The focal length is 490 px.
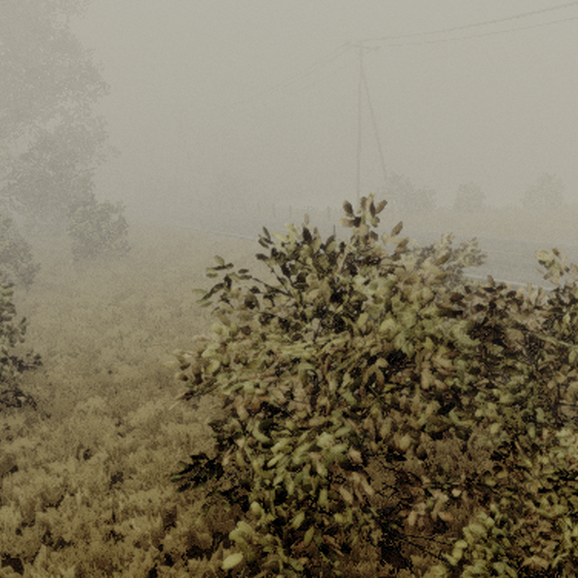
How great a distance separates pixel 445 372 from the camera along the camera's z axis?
13.8 ft

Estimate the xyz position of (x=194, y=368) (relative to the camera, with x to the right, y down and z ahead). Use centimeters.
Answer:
(-92, 80, 485)

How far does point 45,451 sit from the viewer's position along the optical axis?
7496 millimetres

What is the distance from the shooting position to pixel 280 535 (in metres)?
3.96

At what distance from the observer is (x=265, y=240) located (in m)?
5.49

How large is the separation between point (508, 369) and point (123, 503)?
189 inches

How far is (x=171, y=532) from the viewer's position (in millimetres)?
5478

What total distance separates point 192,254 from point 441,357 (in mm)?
19592

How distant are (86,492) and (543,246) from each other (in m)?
19.6

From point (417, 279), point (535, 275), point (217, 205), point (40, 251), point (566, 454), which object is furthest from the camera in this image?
point (217, 205)

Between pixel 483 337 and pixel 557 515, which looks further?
pixel 483 337

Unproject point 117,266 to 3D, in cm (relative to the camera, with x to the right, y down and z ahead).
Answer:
(-747, -88, 2210)

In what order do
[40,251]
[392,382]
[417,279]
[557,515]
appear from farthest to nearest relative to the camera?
1. [40,251]
2. [392,382]
3. [417,279]
4. [557,515]

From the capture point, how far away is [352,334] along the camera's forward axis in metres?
4.50

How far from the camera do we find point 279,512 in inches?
151

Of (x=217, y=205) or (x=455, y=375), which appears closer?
(x=455, y=375)

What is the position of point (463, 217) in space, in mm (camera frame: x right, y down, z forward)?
(10796, -4283, 30271)

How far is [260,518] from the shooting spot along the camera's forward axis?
12.7 ft

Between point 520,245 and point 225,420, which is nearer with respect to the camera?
point 225,420

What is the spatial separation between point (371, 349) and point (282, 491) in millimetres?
1407

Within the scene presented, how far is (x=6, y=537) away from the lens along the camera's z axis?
562cm
